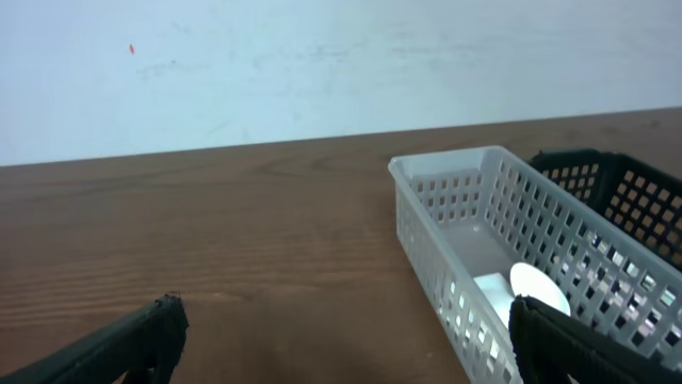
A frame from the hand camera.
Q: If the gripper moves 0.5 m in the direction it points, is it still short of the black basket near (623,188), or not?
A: no
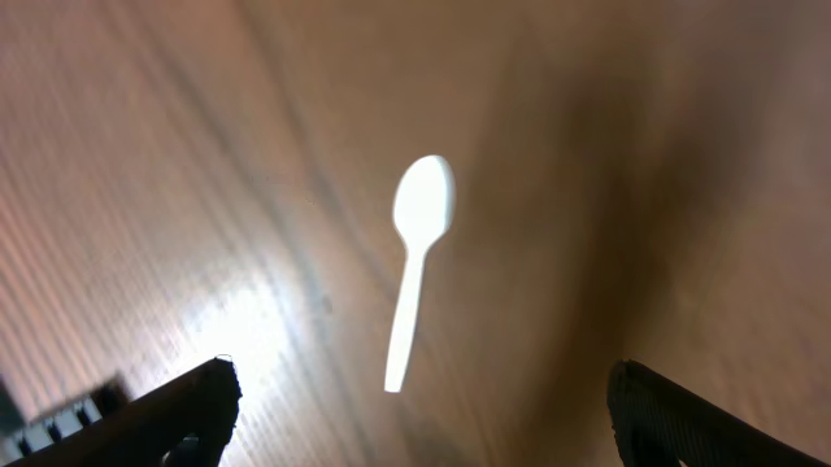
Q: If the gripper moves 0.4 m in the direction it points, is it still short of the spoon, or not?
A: no
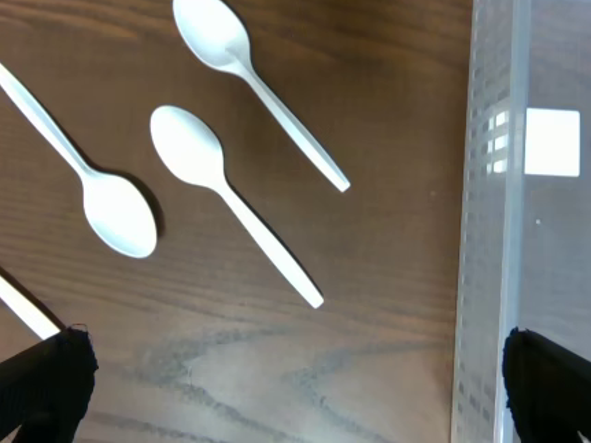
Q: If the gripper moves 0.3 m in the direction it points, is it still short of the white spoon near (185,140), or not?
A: no
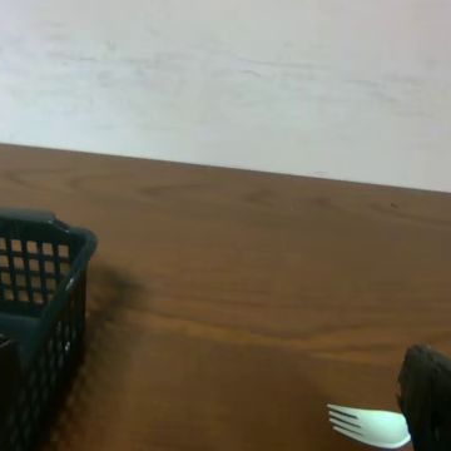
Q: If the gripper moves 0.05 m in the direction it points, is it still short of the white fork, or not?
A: yes
